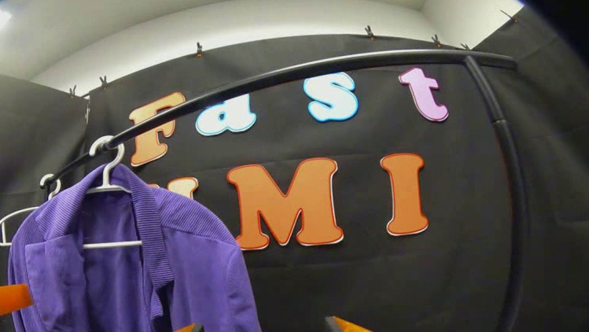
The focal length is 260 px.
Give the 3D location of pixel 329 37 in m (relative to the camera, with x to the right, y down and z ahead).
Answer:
(0.190, -0.721, 1.082)

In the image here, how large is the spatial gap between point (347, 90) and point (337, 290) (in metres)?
0.83

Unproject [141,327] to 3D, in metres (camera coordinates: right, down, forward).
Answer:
(-0.254, 0.298, 0.281)

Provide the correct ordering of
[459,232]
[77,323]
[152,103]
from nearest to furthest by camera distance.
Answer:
[77,323], [459,232], [152,103]

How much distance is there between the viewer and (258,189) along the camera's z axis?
2.791 ft

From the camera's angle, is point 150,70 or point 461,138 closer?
point 461,138

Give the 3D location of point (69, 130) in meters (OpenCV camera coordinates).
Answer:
(-1.031, -0.269, 0.841)

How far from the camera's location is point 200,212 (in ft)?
1.26

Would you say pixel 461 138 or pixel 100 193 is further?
pixel 461 138

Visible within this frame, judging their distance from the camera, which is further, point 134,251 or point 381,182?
point 381,182

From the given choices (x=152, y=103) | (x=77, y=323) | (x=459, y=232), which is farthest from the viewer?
(x=152, y=103)

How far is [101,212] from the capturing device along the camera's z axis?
1.061 feet

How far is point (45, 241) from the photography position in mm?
230

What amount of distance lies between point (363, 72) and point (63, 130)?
4.416ft

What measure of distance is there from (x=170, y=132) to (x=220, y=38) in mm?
661

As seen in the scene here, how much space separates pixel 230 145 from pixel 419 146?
0.70 metres

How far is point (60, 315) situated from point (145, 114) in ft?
3.27

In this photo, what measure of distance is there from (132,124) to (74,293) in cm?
93.6

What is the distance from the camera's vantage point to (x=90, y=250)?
293mm

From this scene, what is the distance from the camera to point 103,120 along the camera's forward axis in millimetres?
987

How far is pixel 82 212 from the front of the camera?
0.30 m

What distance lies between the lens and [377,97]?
0.93m

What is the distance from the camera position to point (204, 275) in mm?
328
